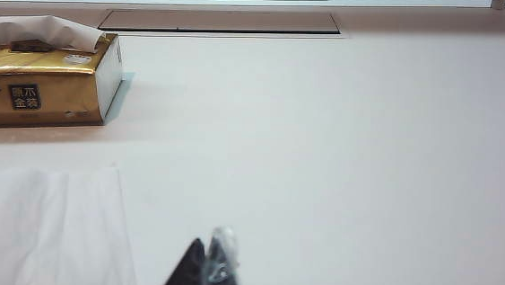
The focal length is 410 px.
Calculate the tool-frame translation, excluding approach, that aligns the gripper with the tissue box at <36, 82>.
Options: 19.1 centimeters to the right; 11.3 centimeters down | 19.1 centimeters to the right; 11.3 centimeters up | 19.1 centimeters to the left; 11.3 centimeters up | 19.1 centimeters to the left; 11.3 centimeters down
19.1 centimeters to the left; 11.3 centimeters down
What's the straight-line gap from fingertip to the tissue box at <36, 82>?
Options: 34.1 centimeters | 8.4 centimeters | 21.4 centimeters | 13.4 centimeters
34.1 centimeters
